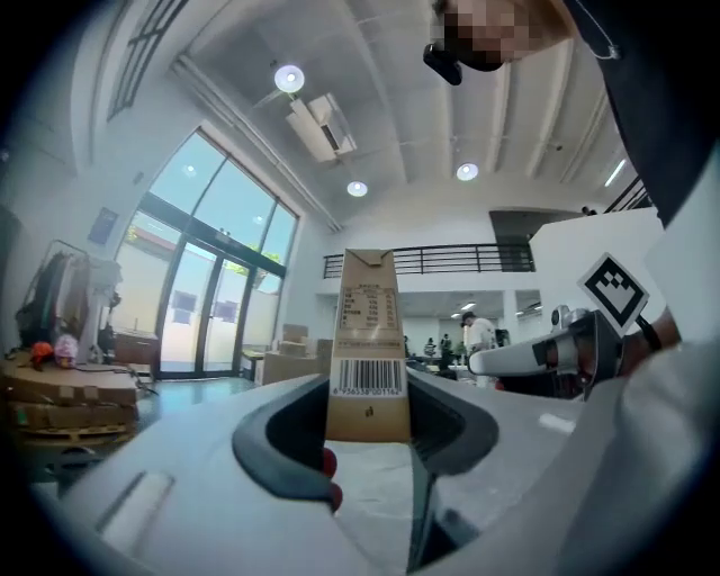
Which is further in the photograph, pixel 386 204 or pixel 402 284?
pixel 386 204

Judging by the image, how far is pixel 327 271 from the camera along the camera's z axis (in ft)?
16.645

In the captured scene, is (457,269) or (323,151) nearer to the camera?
(323,151)

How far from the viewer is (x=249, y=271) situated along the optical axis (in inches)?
123.86

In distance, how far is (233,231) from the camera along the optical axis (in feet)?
9.028

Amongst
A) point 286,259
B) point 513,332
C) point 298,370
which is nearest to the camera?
point 298,370

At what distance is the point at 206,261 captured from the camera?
90.92 inches

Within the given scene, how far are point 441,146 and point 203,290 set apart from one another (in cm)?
607.4

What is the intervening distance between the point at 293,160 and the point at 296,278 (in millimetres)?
2982

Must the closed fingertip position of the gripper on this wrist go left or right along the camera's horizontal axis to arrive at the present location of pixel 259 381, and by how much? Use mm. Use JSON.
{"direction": "left", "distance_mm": 1871}

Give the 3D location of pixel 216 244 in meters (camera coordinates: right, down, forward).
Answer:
(-2.558, -0.805, 2.413)

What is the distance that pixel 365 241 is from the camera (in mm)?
4917

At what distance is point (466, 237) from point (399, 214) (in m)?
1.966

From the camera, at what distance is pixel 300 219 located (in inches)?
173.76

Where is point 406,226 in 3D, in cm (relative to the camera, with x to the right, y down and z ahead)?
(126.1, -178.9, 453.2)

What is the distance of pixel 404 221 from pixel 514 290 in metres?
3.347

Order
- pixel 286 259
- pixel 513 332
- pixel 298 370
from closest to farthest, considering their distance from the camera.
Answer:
pixel 298 370
pixel 513 332
pixel 286 259

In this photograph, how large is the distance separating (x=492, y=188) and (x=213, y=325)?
738.7 cm

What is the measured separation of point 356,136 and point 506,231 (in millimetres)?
4549

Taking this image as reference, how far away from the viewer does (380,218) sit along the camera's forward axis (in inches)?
191.96

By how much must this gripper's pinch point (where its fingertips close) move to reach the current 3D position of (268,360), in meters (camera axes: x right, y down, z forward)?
(-1.342, 0.954, 2.043)

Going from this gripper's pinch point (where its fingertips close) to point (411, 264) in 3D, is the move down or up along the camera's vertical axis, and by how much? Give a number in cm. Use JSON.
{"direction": "up", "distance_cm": 70.2}

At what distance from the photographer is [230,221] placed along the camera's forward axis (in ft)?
8.716

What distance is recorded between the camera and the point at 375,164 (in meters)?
4.097

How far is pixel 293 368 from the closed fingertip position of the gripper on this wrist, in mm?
2537

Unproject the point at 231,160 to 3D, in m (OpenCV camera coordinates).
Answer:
(-2.622, -2.617, 2.411)

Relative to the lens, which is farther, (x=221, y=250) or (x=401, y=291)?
(x=401, y=291)
